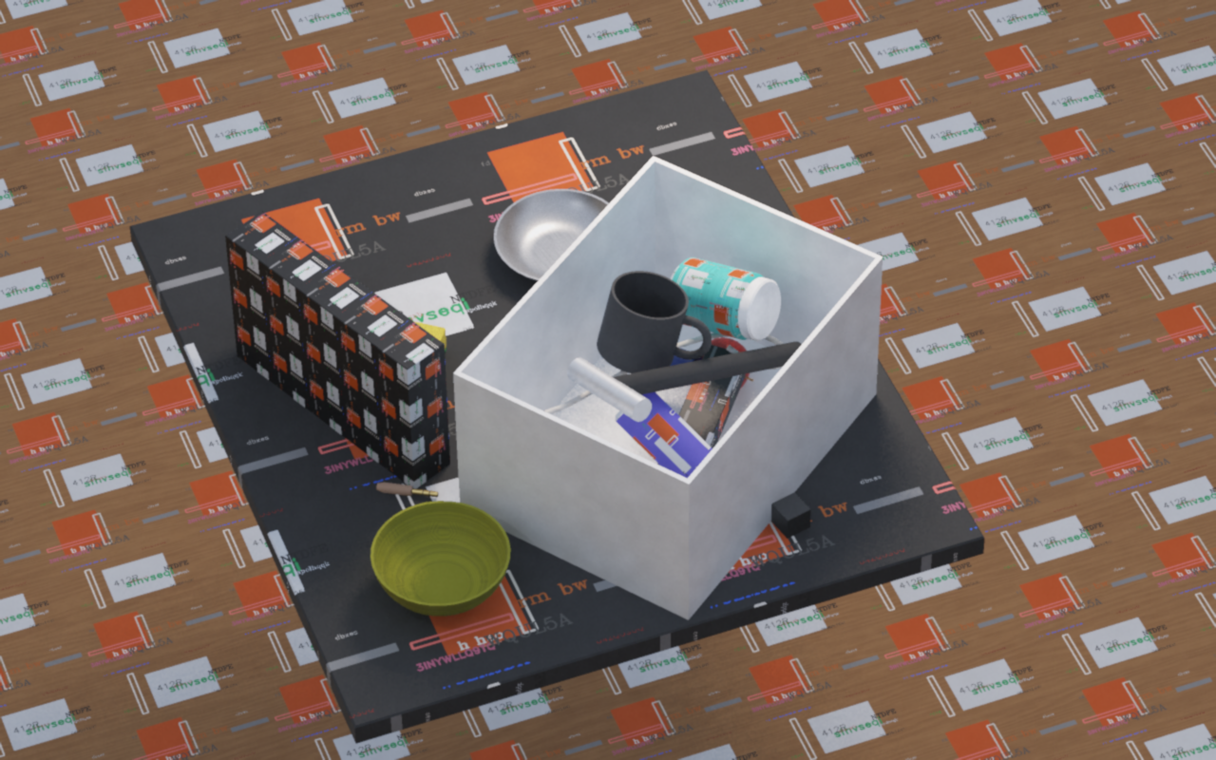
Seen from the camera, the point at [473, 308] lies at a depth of 17.4 ft.
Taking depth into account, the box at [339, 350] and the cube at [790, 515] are 1.7 ft apart.
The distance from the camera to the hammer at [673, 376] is 16.3 ft.
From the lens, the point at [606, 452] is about 15.9 ft away.
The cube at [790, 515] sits 16.5 ft from the camera.
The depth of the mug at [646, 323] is 16.3 ft.
